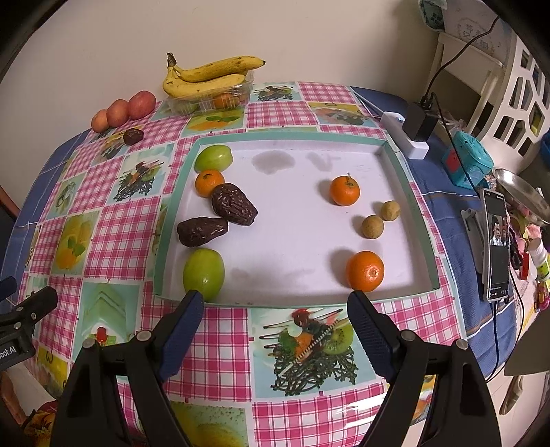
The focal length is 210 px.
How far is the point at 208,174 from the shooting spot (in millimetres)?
230

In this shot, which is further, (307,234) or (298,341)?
(307,234)

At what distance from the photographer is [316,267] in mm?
207

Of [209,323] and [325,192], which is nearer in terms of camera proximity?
[209,323]

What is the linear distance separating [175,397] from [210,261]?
142 millimetres

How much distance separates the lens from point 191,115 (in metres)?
0.363

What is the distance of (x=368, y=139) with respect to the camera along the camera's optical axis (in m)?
0.268

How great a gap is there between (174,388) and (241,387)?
0.068 meters

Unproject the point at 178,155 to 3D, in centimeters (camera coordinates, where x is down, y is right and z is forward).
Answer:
(-13.1, -15.4, 30.0)

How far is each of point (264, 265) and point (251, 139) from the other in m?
0.183

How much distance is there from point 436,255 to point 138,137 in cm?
53.0

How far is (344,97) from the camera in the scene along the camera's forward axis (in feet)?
1.283

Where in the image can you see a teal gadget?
(468, 160)

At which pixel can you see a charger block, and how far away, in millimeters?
(418, 126), 251 millimeters

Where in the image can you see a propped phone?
(497, 241)

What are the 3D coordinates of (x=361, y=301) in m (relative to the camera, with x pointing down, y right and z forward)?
(0.031, 0.042, 0.092)

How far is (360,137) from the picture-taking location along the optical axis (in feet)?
0.877

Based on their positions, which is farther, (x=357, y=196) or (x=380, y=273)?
(x=357, y=196)

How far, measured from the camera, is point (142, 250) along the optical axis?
0.223 m

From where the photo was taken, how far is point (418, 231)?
0.206 metres
